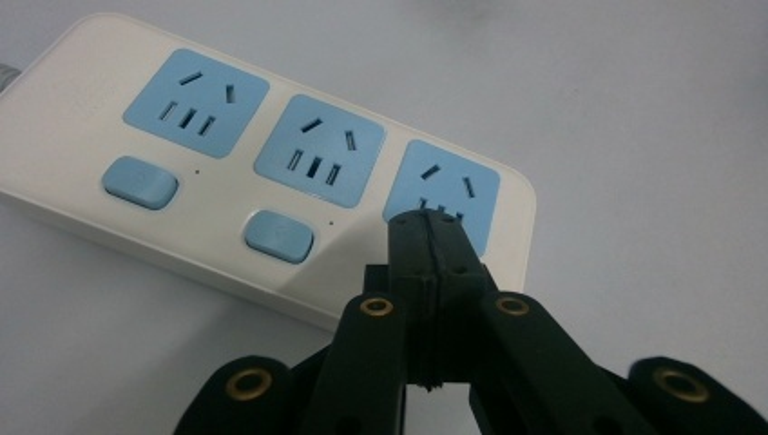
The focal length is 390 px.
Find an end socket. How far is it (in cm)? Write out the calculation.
Position in the image: (444, 193)
Edge pixels: (397, 177), (494, 213)
Size in pixels = √((494 − 397)² + (213 − 177)²) = 103 px
True size ≈ 3.4 cm
Distance from the camera = focal length × true size ÷ size in pixels = 390 × 3.4 ÷ 103 = 12.9 cm
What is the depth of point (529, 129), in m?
0.186
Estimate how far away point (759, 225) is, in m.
0.190
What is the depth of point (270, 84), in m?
0.133
